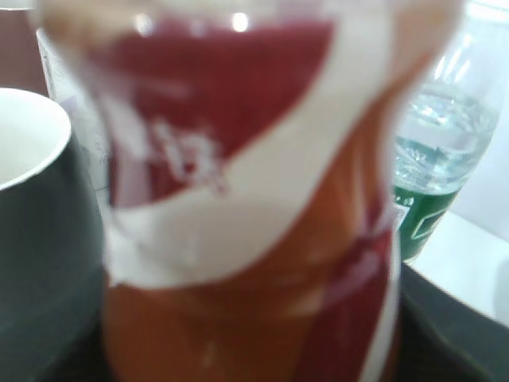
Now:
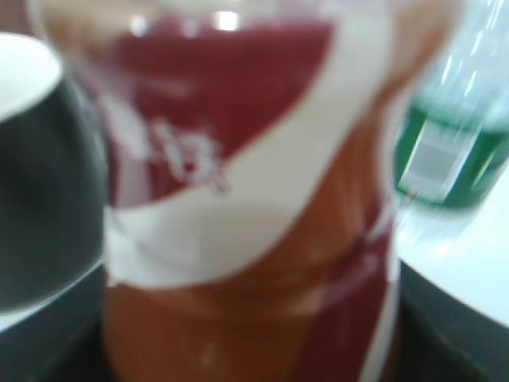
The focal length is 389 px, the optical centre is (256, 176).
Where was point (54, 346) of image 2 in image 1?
on the gripper
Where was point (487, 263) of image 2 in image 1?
[454, 276]
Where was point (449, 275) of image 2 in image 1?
hidden
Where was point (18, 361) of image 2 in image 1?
on the gripper
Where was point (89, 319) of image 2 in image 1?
on the gripper
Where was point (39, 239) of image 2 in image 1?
[46, 254]
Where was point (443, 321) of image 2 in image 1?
on the gripper
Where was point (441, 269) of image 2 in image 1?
hidden
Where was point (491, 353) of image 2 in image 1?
on the gripper
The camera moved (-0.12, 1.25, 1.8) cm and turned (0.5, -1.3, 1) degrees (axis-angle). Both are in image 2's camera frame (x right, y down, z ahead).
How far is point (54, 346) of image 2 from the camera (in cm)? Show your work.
Match in image 1: it moves with the camera, so can't triangulate
Depth ≈ 6.5 cm
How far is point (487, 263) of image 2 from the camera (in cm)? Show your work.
Match in image 1: (454, 276)
Lens distortion: small
Corrected for the turn = (454, 276) rotated by (-0.5, 1.3, -1) degrees = (467, 277)
Shift in x = 467 - 487 = -20 px
Pixels from centre = 467 - 256 = 211 px
Depth = (focal length × move right - pixels from centre × move ahead) / shift = (389 × (-0.12) - 211 × 1.8) / (-20) = (-46.68 - 379.8) / (-20) = -426.48 / (-20) = 21.3 cm
